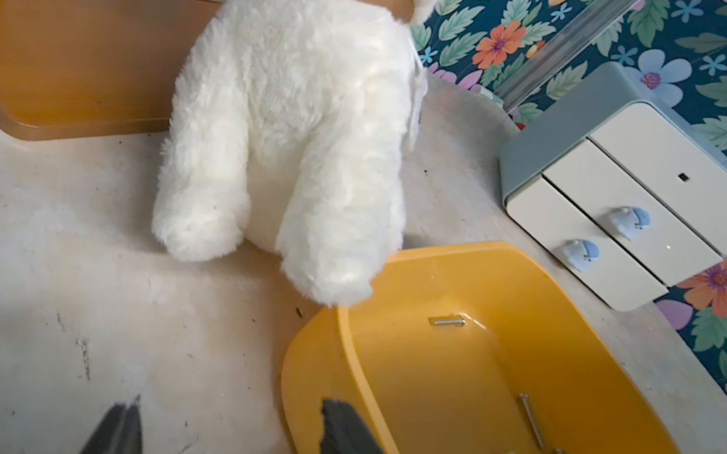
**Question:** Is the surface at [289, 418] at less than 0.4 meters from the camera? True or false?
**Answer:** true

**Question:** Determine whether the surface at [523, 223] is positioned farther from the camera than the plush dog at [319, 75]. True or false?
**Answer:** true

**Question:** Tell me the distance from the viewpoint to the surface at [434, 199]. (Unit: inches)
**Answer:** 20.0 inches

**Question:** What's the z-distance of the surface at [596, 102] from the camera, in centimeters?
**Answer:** 58.2 centimeters

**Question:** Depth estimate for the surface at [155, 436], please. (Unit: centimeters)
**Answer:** 19.9 centimeters

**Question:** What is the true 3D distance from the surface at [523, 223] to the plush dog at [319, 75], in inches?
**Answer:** 17.4 inches

